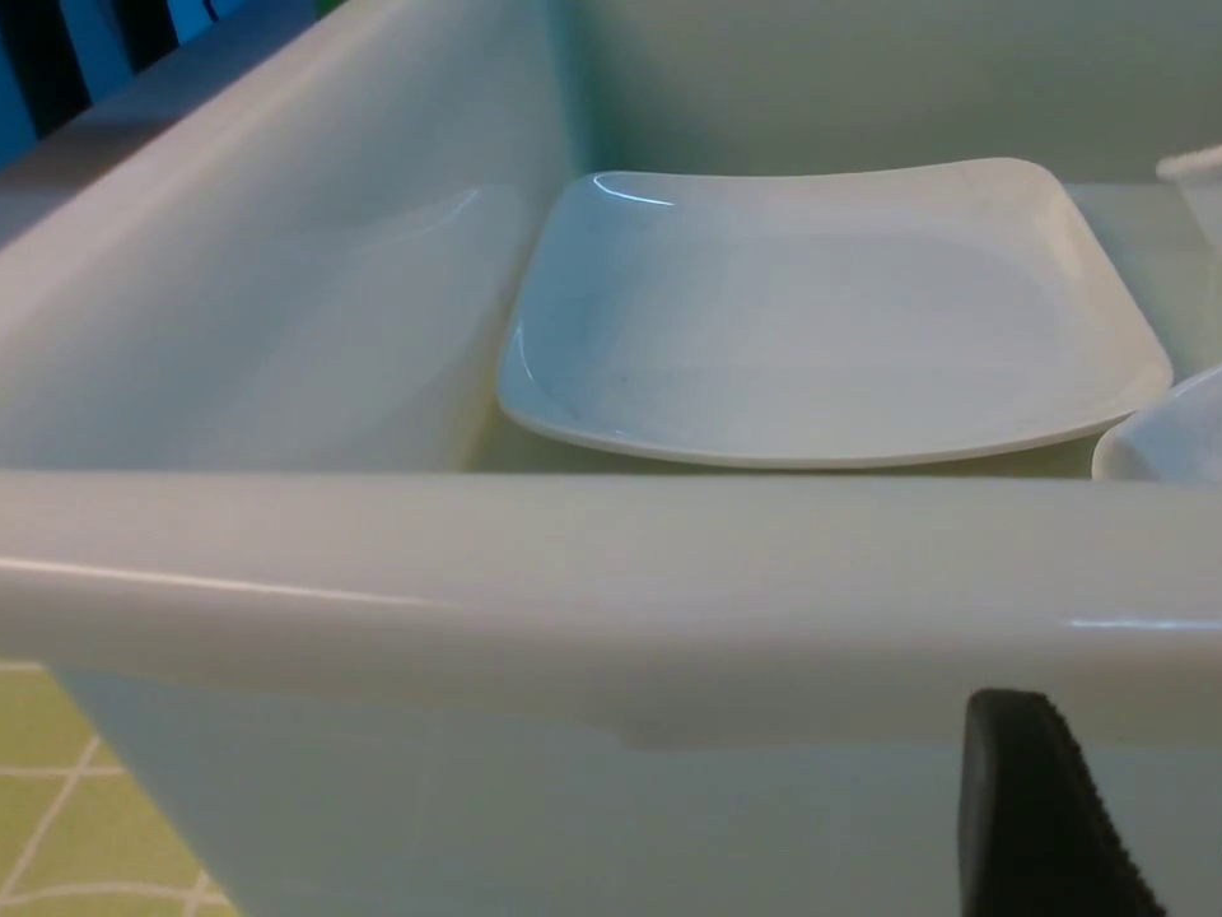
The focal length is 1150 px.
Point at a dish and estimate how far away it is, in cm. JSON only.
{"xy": [872, 320], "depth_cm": 45.5}
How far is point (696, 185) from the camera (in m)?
0.550
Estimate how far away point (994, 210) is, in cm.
52.5
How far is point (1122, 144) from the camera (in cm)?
57.4
